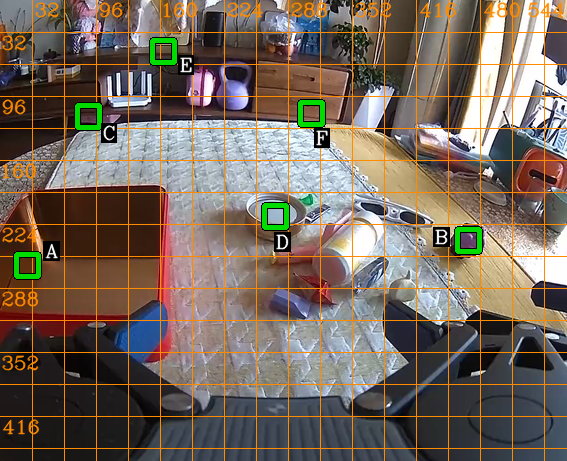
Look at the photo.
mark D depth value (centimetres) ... 41.7
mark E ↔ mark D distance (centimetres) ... 154.9
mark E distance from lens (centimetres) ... 149.9
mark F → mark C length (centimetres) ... 125.7
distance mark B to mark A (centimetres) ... 55.1
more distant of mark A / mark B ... mark B
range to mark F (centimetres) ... 178.6
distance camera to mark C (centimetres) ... 155.4
